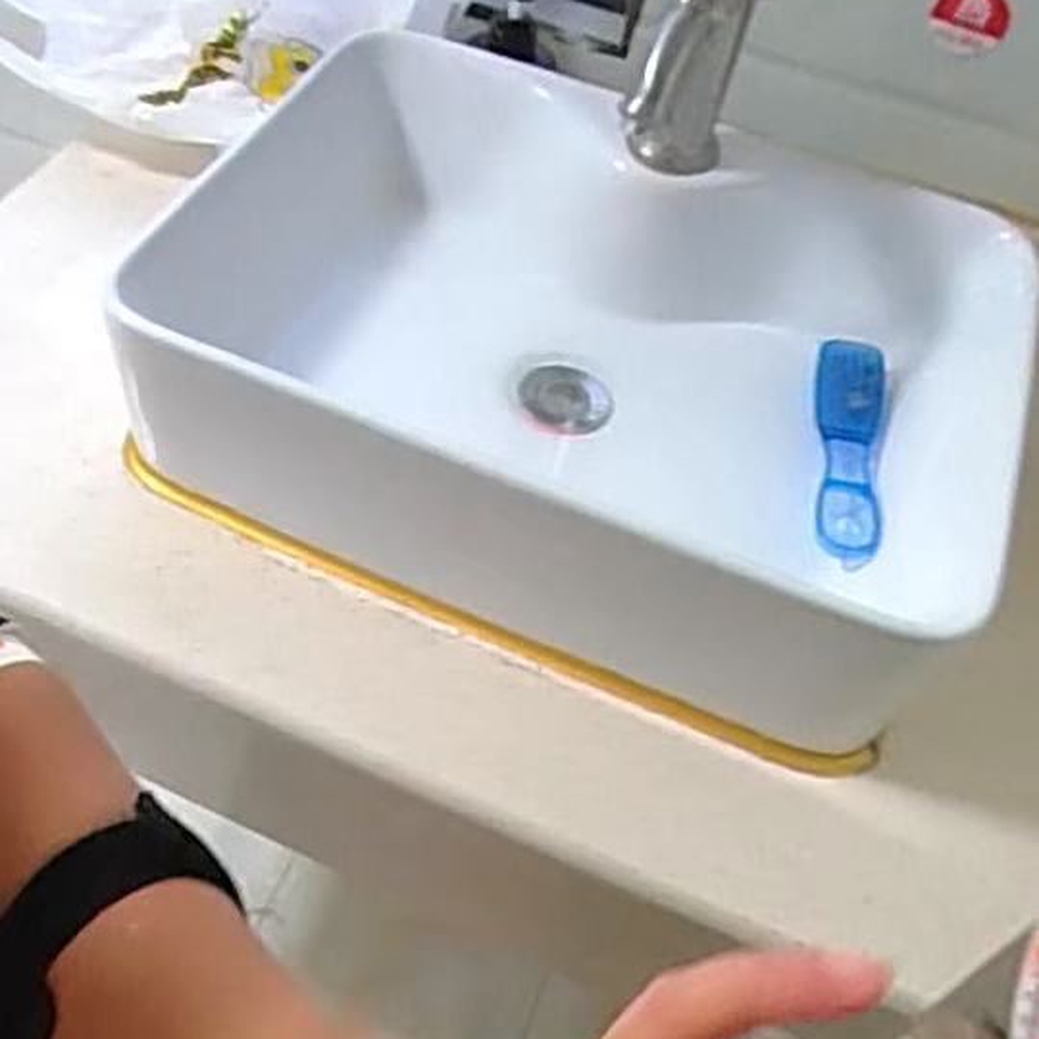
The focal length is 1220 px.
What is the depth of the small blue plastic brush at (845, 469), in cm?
76.1
